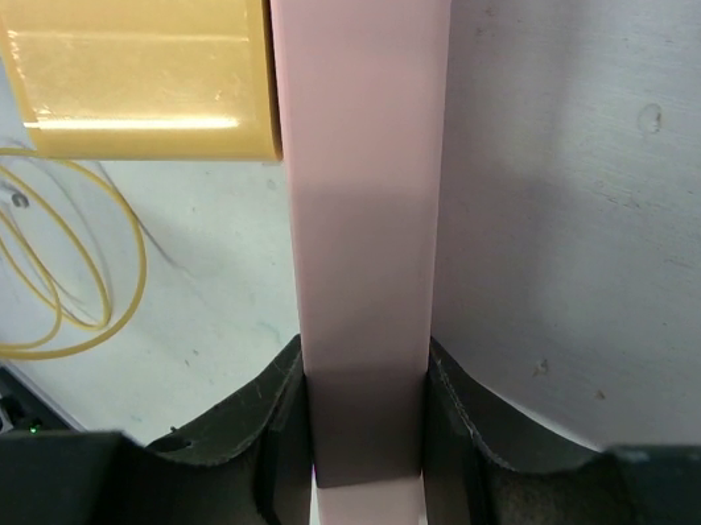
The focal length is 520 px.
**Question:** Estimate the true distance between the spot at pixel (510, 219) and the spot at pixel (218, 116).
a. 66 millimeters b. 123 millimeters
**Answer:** a. 66 millimeters

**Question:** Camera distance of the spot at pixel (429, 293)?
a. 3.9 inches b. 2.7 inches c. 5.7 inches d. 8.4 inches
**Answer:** a. 3.9 inches

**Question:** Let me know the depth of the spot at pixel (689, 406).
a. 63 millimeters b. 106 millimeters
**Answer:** b. 106 millimeters

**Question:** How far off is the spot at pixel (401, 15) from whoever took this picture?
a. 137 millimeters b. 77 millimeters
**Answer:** b. 77 millimeters

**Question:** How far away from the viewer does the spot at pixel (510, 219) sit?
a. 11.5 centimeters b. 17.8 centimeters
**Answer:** a. 11.5 centimeters

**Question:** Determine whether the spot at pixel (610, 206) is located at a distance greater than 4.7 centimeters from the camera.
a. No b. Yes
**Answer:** b. Yes

